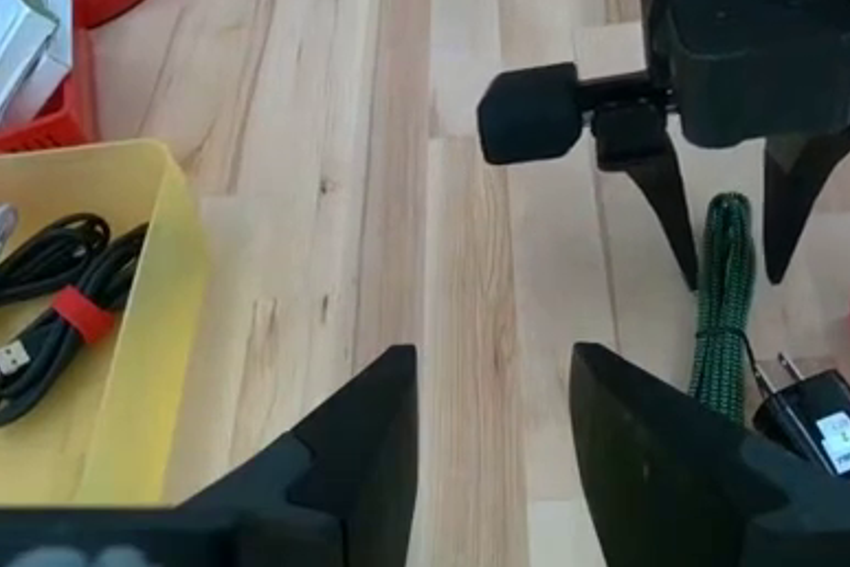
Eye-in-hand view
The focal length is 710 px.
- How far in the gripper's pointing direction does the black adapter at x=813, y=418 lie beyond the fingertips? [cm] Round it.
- ~13 cm
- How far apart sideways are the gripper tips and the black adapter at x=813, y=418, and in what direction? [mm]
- right: 128 mm
